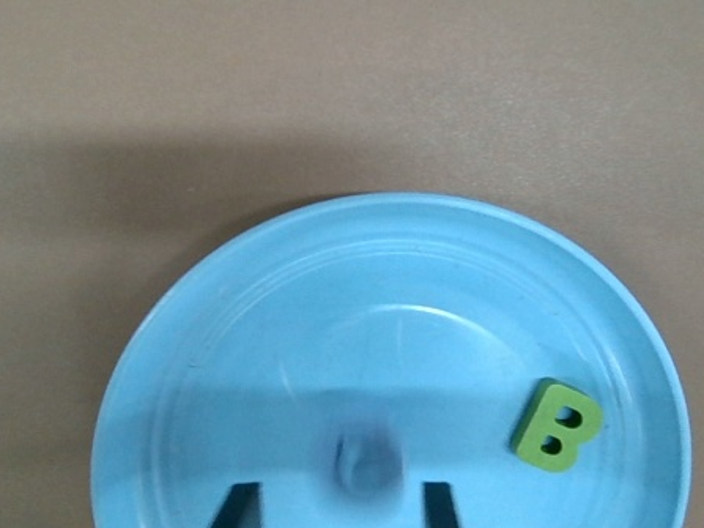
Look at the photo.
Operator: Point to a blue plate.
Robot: 266,322
